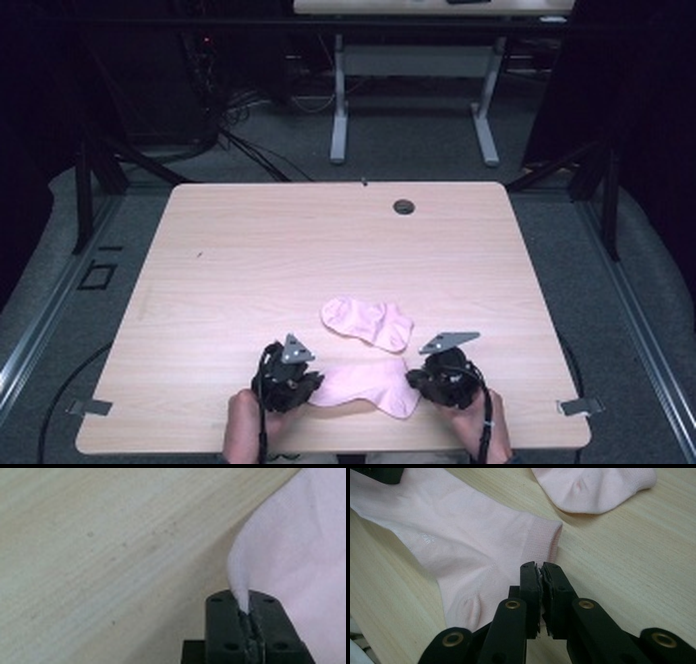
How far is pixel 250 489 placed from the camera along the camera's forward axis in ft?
0.48

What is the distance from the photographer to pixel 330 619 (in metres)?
0.11

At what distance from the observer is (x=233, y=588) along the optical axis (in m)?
0.10

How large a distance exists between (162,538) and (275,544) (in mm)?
42

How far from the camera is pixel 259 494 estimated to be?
0.15 metres

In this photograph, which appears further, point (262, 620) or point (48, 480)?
point (48, 480)

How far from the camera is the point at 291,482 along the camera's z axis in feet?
0.42

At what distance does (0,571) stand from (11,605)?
1.3 cm

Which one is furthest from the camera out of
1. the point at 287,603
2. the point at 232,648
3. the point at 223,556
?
the point at 223,556

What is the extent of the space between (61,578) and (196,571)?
46 millimetres

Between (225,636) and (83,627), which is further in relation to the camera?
(83,627)

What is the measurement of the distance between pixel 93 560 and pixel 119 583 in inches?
0.50

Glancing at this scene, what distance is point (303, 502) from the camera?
0.409ft

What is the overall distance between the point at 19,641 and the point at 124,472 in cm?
7.3

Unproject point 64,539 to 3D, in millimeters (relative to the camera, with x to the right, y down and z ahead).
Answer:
(-38, -9, 135)

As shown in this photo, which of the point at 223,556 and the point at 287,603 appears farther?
the point at 223,556

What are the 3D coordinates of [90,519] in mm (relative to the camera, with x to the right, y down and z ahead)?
(-30, -16, 139)

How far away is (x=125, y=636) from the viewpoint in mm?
121

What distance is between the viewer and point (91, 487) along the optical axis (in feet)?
0.48

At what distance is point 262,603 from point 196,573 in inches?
1.56

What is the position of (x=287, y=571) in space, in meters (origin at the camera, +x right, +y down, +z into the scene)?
(0.037, 0.002, 0.114)

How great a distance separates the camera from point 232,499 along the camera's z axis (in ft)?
0.47

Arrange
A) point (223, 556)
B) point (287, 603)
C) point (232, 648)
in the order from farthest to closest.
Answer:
1. point (223, 556)
2. point (287, 603)
3. point (232, 648)
